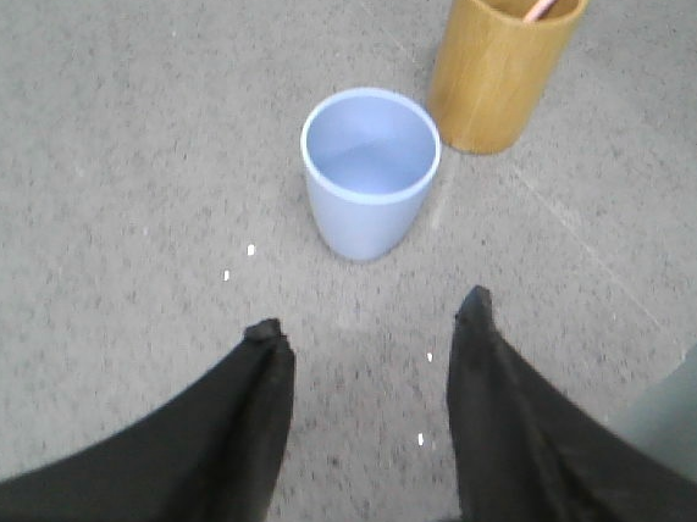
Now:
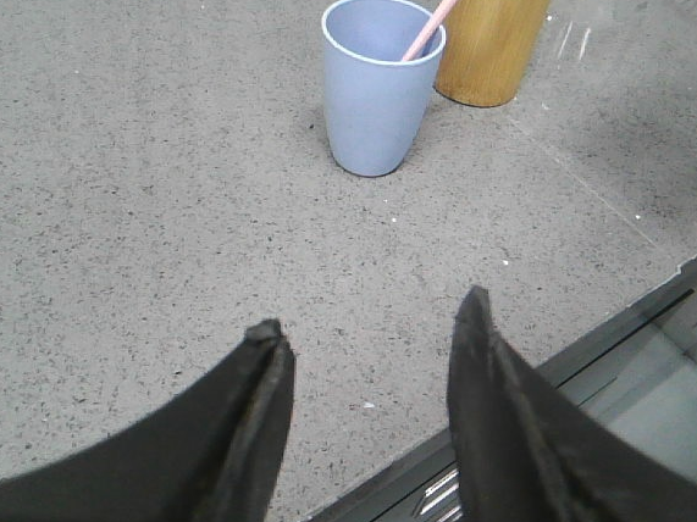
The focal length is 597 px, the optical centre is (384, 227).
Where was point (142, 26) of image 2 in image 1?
[111, 68]
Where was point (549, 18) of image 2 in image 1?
hidden
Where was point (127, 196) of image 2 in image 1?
[113, 309]
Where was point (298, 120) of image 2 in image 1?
[285, 188]
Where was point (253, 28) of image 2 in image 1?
[233, 60]
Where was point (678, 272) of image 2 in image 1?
[681, 361]
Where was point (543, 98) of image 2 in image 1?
[552, 135]
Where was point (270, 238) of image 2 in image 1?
hidden
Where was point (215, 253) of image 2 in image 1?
hidden
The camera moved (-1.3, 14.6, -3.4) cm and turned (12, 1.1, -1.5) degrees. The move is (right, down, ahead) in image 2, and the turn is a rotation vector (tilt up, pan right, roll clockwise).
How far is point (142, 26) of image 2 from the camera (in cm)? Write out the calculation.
In image 1: (111, 68)
Lens distortion: small
With the camera's turn undone = (111, 68) rotated by (-12, -1.1, 1.5) degrees = (109, 189)
Shift in y = 189 - 26 = 163 px
Pixels from centre = 189 - 227 = -38 px
Depth = (focal length * move down - pixels from centre * move ahead) / shift = (597 * 14.6 - (-38) * (-3.4)) / 163 = (8716.2 - 129.2) / 163 = 8587 / 163 = 52.7 cm
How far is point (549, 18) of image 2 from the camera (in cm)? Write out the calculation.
In image 1: hidden, so can't triangulate
Depth by eye: about 62.9 cm
